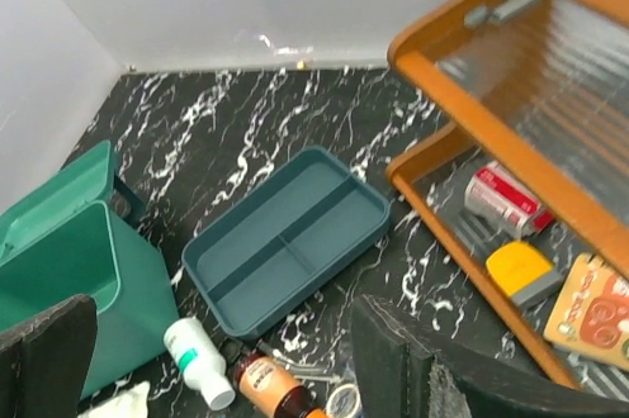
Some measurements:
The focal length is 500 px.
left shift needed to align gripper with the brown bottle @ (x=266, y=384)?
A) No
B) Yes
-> A
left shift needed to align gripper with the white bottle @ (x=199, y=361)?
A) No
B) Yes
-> B
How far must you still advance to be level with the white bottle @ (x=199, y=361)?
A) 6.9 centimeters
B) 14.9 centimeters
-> B
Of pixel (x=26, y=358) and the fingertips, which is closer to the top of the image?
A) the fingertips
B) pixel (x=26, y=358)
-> A
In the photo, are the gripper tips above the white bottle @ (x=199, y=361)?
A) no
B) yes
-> B
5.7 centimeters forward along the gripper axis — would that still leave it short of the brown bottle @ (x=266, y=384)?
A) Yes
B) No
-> A
